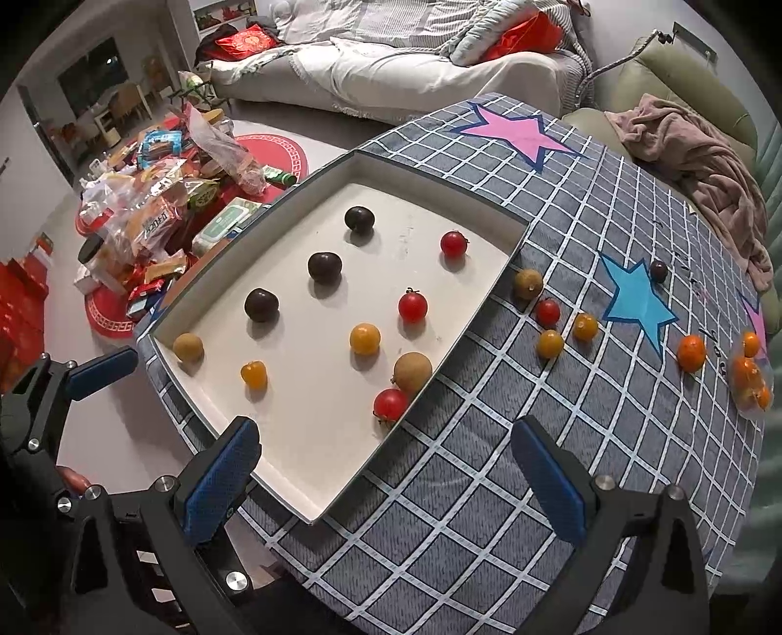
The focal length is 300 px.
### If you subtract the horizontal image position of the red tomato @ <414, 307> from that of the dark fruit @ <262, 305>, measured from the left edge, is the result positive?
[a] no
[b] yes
a

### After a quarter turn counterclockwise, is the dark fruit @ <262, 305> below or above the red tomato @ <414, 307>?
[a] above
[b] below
b

